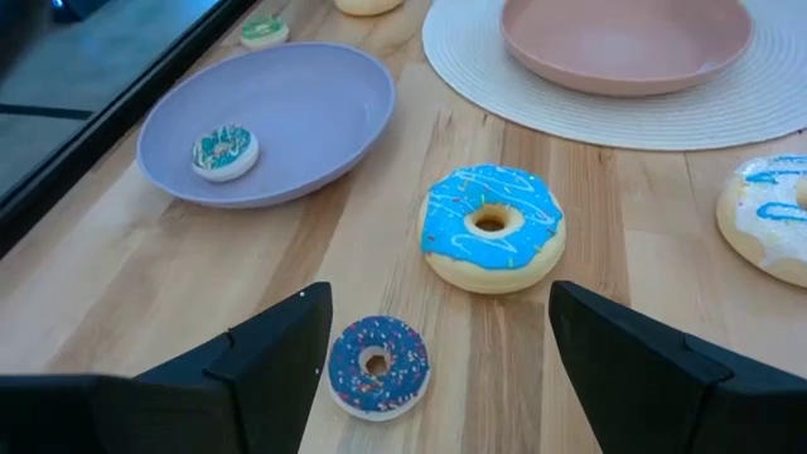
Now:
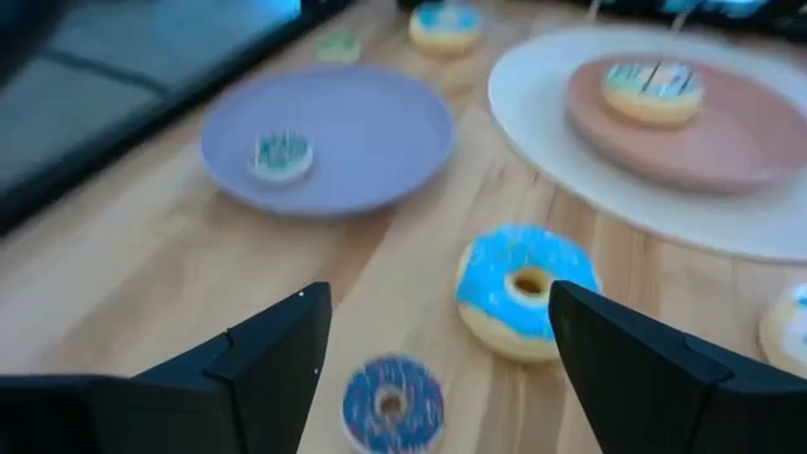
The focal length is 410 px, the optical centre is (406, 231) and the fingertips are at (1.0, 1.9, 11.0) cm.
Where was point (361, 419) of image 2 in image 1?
[348, 382]
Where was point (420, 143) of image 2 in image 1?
[363, 108]
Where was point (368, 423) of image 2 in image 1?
[355, 385]
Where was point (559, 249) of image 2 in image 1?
[515, 181]
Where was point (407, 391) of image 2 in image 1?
[389, 348]
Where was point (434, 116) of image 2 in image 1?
[371, 78]
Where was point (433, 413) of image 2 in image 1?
[416, 361]
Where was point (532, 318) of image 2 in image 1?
[499, 253]
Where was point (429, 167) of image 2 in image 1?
[374, 129]
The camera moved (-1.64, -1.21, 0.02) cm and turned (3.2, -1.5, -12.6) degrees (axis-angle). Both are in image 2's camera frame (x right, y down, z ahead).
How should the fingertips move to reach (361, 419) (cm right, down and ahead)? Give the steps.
Same point in image 1: (348, 382)
Lens distortion: small
Without the rotation = (348, 382) rotated by (-3.2, 1.5, 12.6) degrees = (323, 392)
Parallax in x = 323 − 361 = -38 px
Pixels from centre = 323 − 406 = -83 px
Depth = (focal length × move right − pixels from centre × move ahead) / parallax = (410 × (-1.64) − (-83) × 0.02) / (-38) = (-672.4 − (-1.66)) / (-38) = -670.74 / (-38) = 17.7 cm
Right of the camera = (x − centre x) × depth / focal length = (361 − 406) × 17.7 / 410 = -1.9 cm
Down from the camera = (y − centre y) × depth / focal length = (419 − 231) × 17.7 / 410 = 8.1 cm
Offset = (right, down, depth) − fingertips = (-1.9, 8.1, 17.7) − (1.0, 1.9, 11.0) = (-2.9, 6.2, 6.7) cm
If I closed now, would that point be between the fingertips? no
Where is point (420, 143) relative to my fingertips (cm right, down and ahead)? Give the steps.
Same point in image 1: (363, 108)
Lens distortion: small
Without the rotation = (363, 108) rotated by (-3.2, 1.5, 12.6) degrees = (399, 127)
Parallax in x = 399 − 420 = -21 px
Pixels from centre = 399 − 406 = -7 px
Depth = (focal length × move right − pixels from centre × move ahead) / parallax = (410 × (-1.64) − (-7) × 0.02) / (-21) = (-672.4 − (-0.14)) / (-21) = -672.26 / (-21) = 32.0 cm
Right of the camera = (x − centre x) × depth / focal length = (420 − 406) × 32.0 / 410 = 1.1 cm
Down from the camera = (y − centre y) × depth / focal length = (143 − 231) × 32.0 / 410 = -6.9 cm
Offset = (right, down, depth) − fingertips = (1.1, -6.9, 32.0) − (1.0, 1.9, 11.0) = (0.1, -8.8, 21.0) cm
If I closed now, would that point be between the fingertips? no
